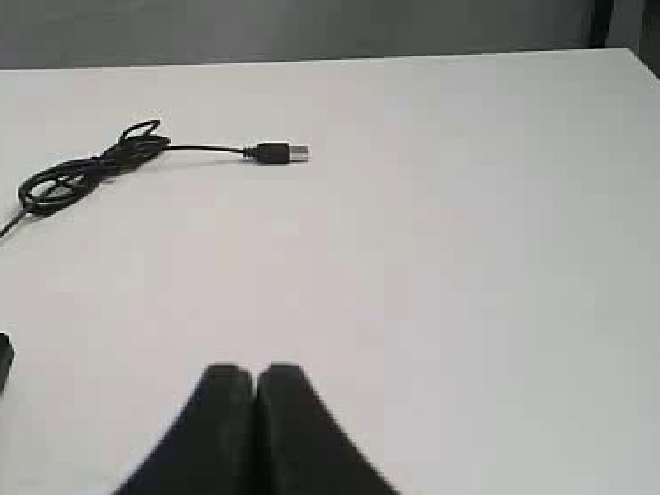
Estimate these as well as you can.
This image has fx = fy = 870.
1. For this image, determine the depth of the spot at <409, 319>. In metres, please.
I'd say 0.390 metres.
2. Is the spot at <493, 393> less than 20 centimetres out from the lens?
no
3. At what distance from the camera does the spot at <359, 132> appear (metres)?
Looks like 0.544 metres.
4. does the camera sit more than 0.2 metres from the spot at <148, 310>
yes
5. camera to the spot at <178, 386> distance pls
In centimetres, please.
Depth: 34.9 centimetres.
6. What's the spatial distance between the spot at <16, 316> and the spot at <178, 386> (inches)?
Approximately 3.6 inches.
